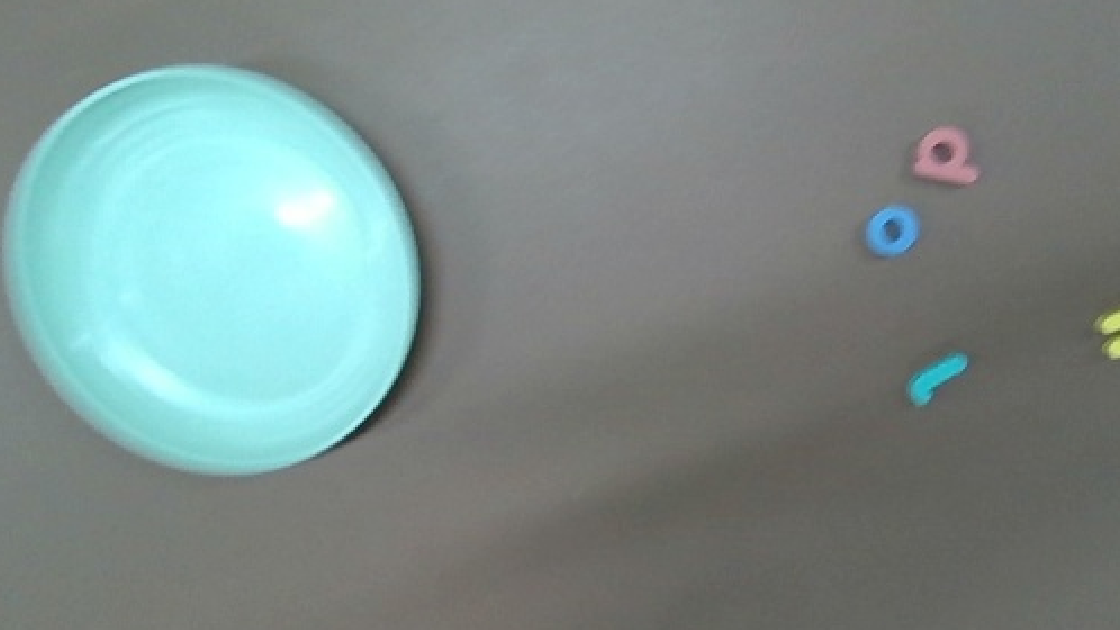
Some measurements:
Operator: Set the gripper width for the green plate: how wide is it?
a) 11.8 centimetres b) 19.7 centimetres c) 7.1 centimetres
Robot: b
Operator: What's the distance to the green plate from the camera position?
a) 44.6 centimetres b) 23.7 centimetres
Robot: a
